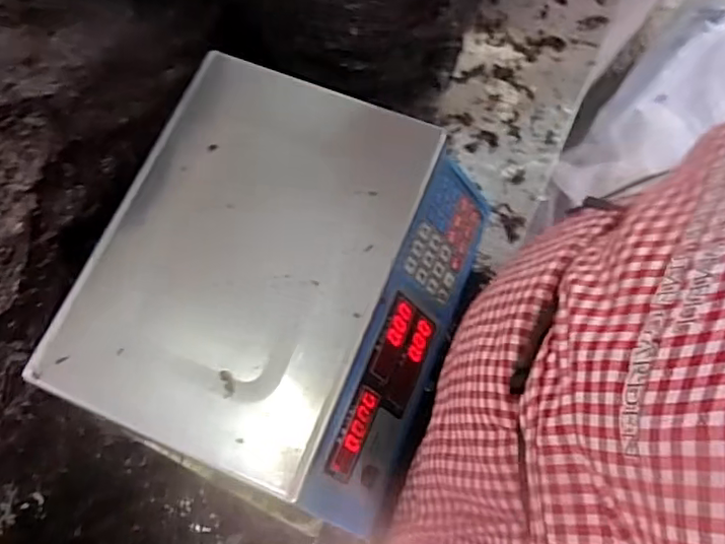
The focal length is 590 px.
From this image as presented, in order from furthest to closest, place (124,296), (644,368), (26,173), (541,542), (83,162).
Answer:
1. (83,162)
2. (124,296)
3. (26,173)
4. (541,542)
5. (644,368)

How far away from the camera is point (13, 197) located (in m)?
0.385

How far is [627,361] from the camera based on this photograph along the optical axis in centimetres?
24.1

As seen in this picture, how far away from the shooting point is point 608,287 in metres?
0.280

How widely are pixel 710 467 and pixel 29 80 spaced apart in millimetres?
421

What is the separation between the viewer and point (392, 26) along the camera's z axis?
0.620 meters

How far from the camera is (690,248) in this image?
252 mm

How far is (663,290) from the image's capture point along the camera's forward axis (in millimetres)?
248

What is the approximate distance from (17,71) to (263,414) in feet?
0.970

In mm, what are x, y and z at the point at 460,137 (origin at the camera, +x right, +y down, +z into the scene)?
(118, -168, 776)

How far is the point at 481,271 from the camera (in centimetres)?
70.1

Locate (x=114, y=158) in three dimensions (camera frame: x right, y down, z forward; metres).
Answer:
(-0.230, -0.104, 0.521)

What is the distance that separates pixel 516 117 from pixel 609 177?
20.35 inches

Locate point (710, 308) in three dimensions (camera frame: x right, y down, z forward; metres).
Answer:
(0.116, 0.013, 0.223)

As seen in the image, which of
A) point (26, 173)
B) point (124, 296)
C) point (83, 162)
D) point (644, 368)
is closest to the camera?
point (644, 368)

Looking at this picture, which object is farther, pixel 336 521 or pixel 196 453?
pixel 336 521

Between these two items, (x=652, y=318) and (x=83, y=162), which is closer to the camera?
(x=652, y=318)

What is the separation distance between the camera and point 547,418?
0.294 m

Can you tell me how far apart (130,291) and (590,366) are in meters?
0.337

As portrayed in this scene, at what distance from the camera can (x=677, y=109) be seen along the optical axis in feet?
4.311

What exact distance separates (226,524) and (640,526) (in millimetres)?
447

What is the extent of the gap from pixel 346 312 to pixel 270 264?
0.238 feet

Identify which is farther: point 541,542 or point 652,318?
point 541,542
